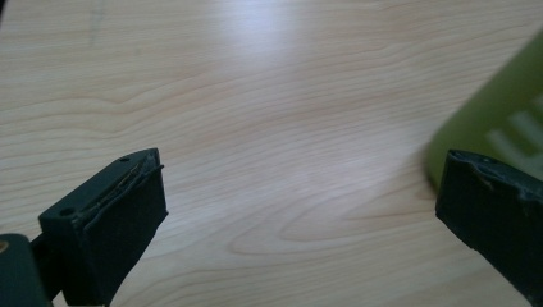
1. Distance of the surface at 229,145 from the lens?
roughly 18.7 cm
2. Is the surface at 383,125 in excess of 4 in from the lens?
yes
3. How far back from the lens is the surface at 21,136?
roughly 18.2 cm
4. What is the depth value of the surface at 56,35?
roughly 23.1 cm
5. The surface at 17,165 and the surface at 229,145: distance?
roughly 13.2 cm
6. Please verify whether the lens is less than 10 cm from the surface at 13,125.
no
